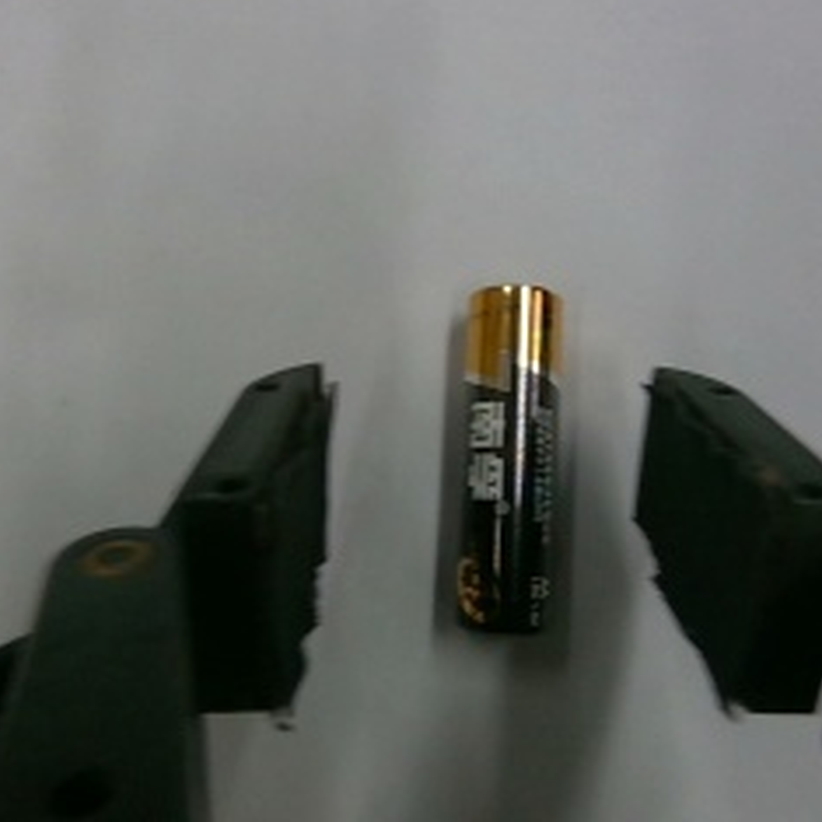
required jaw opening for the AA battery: 0.012 meters.
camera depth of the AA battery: 0.106 meters.
